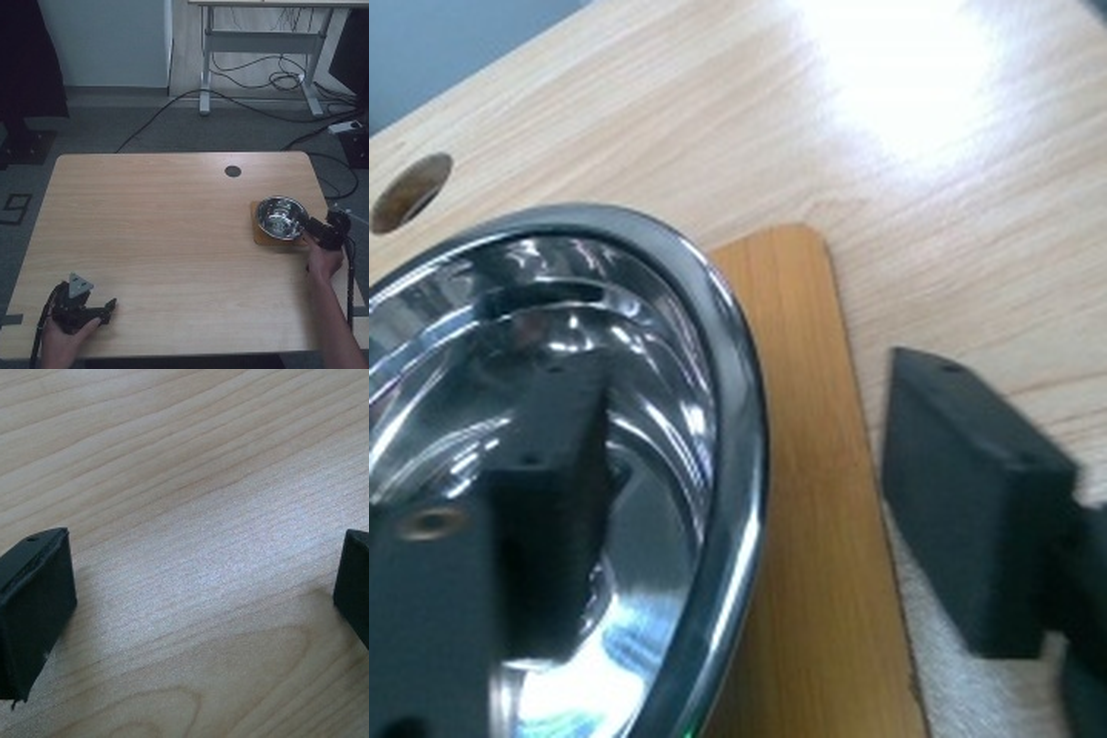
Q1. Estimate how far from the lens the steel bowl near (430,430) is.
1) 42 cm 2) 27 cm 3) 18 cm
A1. 3

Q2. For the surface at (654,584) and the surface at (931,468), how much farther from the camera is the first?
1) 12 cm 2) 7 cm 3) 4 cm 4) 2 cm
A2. 3

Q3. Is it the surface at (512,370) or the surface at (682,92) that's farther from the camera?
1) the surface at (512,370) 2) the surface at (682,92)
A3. 2

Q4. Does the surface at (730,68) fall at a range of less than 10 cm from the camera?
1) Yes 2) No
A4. 2

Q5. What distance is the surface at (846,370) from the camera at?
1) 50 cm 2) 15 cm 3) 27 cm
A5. 2

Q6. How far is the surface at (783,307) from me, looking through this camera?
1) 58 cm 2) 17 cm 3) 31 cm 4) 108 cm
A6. 2

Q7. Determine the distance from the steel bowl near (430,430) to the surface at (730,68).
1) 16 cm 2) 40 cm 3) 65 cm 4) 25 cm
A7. 1

